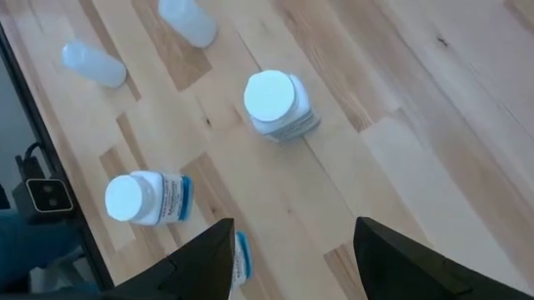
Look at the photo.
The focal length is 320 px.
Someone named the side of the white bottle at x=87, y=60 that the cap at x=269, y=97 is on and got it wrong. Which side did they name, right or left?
Left.
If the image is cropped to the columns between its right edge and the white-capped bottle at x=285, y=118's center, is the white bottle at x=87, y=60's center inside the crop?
No.
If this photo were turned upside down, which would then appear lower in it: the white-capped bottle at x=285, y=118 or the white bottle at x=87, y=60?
The white bottle.
